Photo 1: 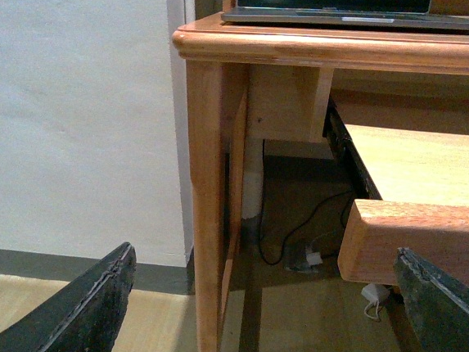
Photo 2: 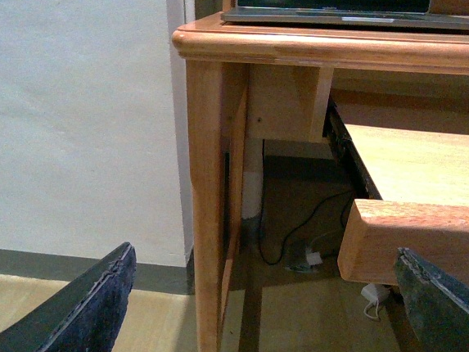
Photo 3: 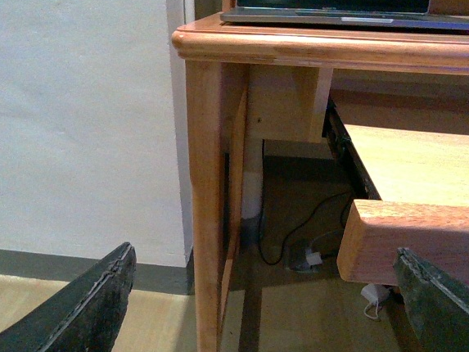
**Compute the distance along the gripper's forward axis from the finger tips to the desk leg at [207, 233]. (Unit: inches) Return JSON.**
{"value_in": 10.5}

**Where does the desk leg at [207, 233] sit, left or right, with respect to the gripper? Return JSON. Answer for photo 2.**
{"value": "left"}

